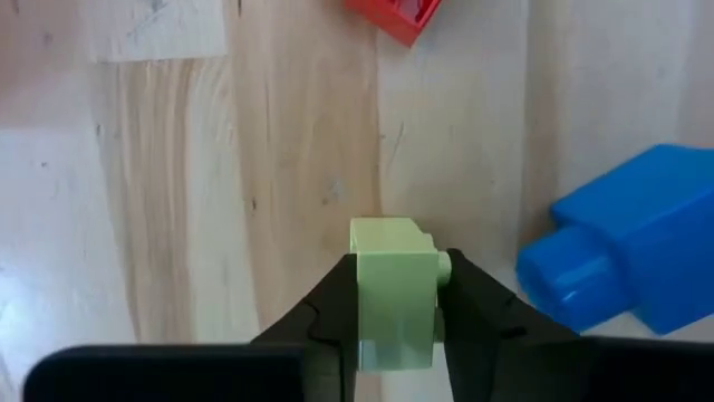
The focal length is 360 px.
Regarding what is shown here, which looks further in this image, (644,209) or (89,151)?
(89,151)

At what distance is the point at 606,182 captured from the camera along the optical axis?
0.105m

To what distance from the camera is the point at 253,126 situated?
10.9 centimetres

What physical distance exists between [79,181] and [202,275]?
48 millimetres

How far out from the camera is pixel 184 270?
4.68 inches

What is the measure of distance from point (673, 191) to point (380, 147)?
0.075 m

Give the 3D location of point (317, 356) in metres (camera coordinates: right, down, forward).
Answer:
(-0.006, 0.021, 0.050)

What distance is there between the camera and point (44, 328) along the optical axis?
12.4 centimetres

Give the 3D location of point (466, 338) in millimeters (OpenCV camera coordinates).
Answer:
(22, 27, 73)

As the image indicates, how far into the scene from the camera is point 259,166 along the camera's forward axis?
0.111 metres

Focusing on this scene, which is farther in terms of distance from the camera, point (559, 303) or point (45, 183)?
point (45, 183)

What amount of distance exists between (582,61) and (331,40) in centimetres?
7.3

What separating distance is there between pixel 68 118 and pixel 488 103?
126 millimetres

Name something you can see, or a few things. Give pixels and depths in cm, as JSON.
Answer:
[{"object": "block", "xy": [393, 293], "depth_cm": 8.7}]

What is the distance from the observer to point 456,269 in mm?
90

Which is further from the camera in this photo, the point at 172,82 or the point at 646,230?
the point at 172,82

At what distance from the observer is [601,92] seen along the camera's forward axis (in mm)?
106

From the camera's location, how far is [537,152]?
11.0cm
